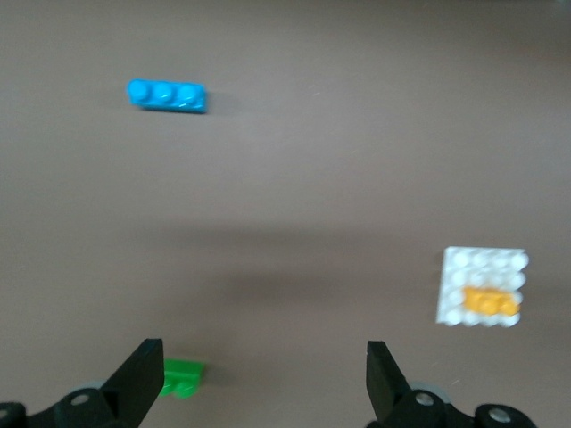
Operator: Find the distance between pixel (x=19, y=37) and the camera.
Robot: 47.2 cm
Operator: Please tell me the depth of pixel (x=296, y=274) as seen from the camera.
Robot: 54.7 cm
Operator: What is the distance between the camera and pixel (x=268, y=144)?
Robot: 51.3 cm
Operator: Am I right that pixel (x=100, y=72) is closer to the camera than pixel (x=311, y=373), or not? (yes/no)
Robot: Yes
